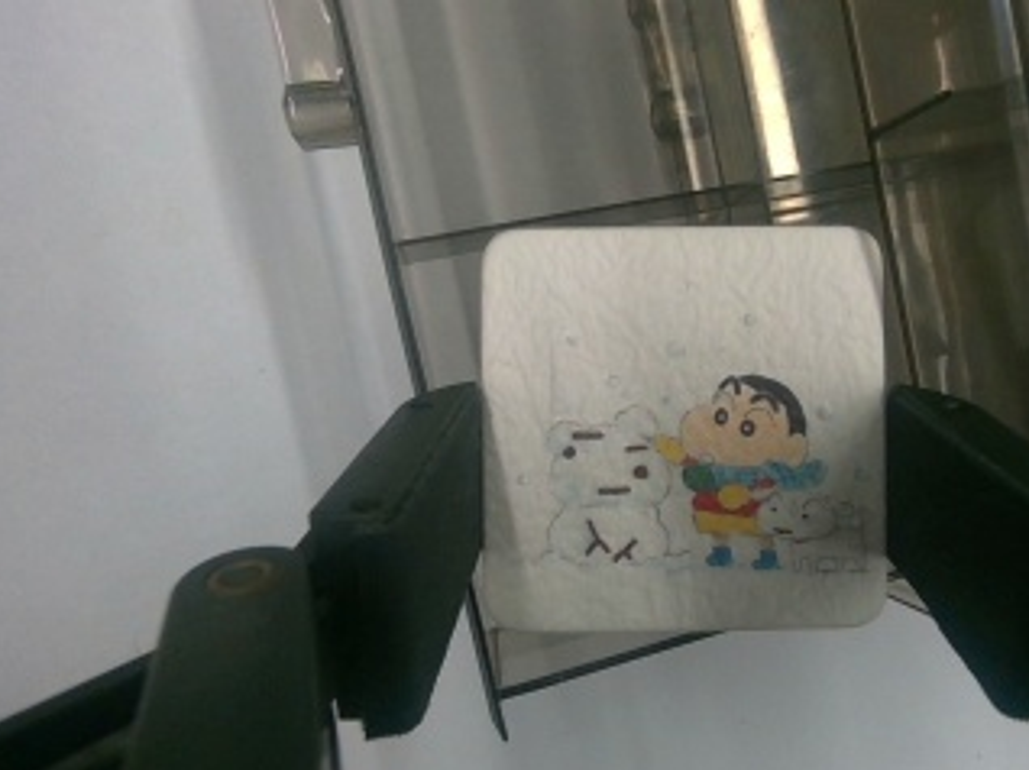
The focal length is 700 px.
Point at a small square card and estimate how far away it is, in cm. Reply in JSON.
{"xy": [681, 347], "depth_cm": 8.4}
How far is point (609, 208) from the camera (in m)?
0.169
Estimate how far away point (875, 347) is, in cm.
8.5
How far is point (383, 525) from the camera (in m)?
0.062
